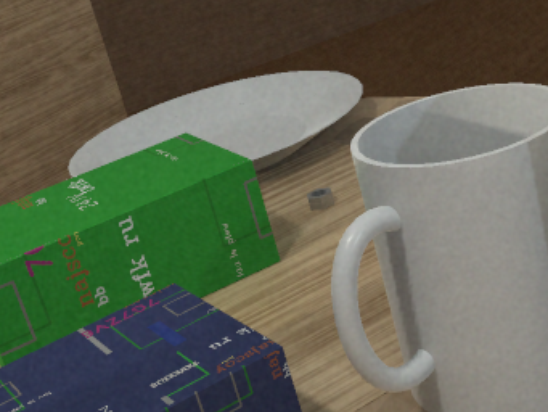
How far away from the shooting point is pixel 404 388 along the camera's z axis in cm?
42.3

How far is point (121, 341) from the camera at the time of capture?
18.65 inches

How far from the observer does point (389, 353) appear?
50.3cm

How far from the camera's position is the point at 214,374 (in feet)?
1.393

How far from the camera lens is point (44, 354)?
48.2cm

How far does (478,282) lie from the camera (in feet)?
1.323

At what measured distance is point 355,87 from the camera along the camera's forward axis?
844 millimetres

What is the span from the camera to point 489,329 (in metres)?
0.410

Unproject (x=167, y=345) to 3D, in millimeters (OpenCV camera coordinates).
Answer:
(-45, 59, 459)

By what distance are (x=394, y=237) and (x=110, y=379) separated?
13.2cm

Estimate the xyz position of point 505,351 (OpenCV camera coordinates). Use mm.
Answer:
(90, 56, 413)

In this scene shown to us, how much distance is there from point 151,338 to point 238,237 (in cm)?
15.7
